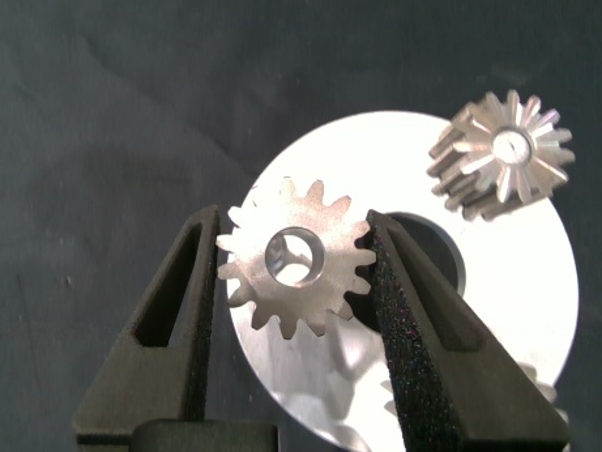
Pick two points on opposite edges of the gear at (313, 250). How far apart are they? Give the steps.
True size ~ 3.9 cm
Endpoints: (228, 297), (366, 222)
Apparent size = sqrt((366 - 228)**2 + (297 - 222)**2) = 157 px
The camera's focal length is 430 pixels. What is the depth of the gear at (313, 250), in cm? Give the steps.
Depth = focal length * true size / apparent size = 430 * 3.9 / 157 = 10.7 cm
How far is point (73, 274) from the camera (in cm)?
17.9
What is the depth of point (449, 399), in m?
0.070
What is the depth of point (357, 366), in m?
0.164
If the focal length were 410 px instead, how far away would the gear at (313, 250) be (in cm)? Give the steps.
Depth = focal length * true size / apparent size = 410 * 3.9 / 157 = 10.2 cm
